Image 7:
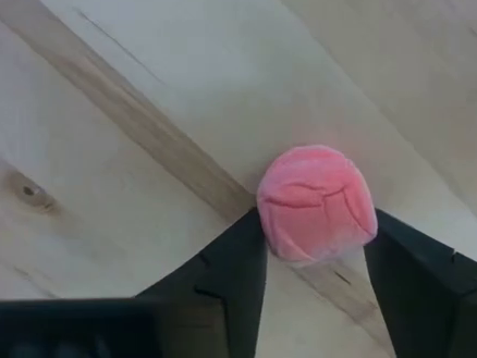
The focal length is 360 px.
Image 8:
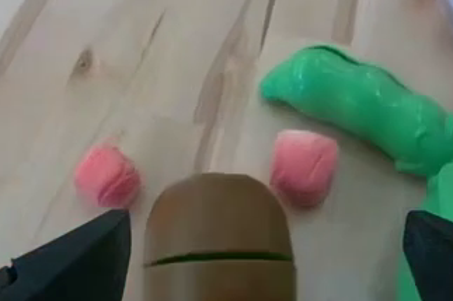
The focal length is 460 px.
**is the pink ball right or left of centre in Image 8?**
right

